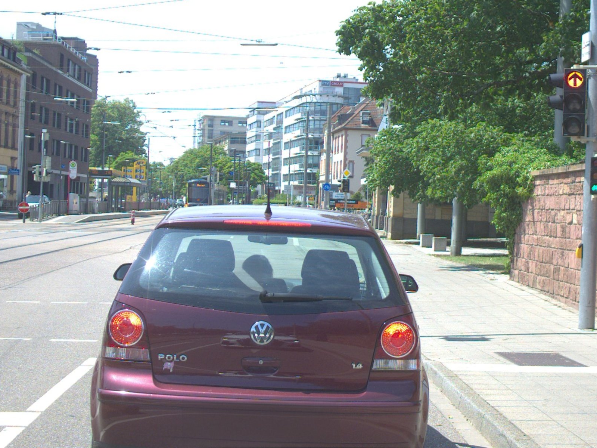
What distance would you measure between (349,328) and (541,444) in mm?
2433

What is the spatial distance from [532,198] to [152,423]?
700 inches

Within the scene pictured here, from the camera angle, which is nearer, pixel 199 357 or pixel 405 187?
pixel 199 357

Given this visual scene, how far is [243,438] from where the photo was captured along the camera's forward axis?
566 cm

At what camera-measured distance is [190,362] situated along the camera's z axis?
228 inches

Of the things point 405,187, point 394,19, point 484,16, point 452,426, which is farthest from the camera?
point 405,187

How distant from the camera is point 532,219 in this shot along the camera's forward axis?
909 inches

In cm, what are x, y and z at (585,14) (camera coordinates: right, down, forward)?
(538, -390, 2394)

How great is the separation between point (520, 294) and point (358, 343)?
15609 millimetres

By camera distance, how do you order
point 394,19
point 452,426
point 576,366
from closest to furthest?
1. point 452,426
2. point 576,366
3. point 394,19

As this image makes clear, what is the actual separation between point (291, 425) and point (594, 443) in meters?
2.74

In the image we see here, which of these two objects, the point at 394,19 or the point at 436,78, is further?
the point at 436,78

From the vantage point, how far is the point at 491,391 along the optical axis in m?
10.00

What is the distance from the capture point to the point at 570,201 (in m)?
20.0

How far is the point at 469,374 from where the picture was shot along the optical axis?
11.1m

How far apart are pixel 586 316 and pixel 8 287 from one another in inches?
360

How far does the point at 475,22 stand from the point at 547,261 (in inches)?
269

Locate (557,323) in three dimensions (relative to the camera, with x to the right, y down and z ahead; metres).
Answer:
(3.39, 1.29, 16.69)

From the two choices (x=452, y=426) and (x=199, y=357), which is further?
(x=452, y=426)

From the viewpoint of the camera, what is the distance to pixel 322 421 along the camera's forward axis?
5.65 metres

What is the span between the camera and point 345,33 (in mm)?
28817

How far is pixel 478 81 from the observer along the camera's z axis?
3015 cm

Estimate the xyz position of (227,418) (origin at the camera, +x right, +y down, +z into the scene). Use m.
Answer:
(-0.31, 0.86, 5.70)
